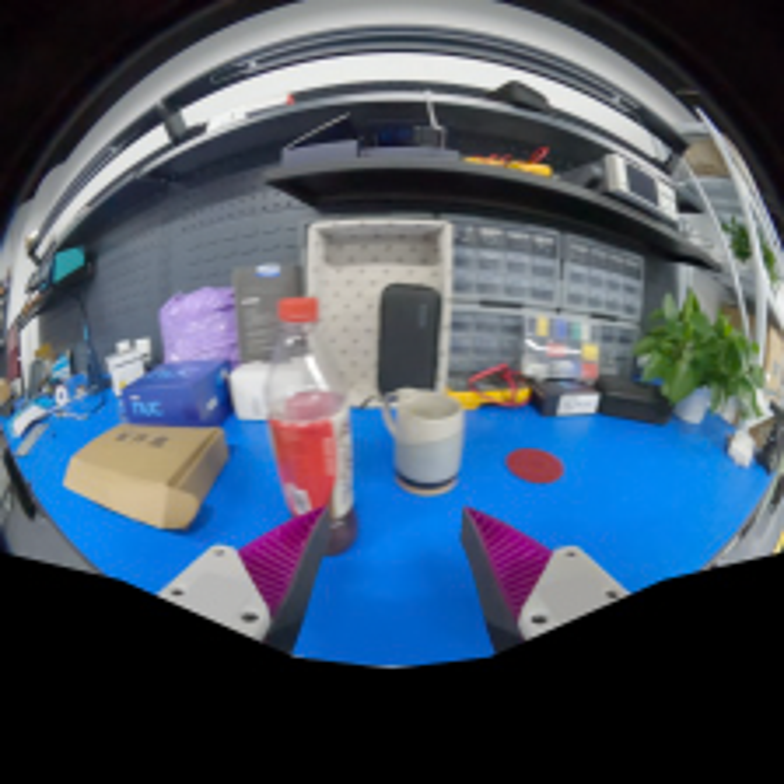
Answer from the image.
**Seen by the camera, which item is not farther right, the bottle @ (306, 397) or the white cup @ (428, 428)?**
the bottle

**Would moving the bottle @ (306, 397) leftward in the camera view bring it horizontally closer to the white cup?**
no

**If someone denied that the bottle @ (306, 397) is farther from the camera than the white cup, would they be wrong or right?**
right

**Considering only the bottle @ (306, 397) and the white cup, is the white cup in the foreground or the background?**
the background

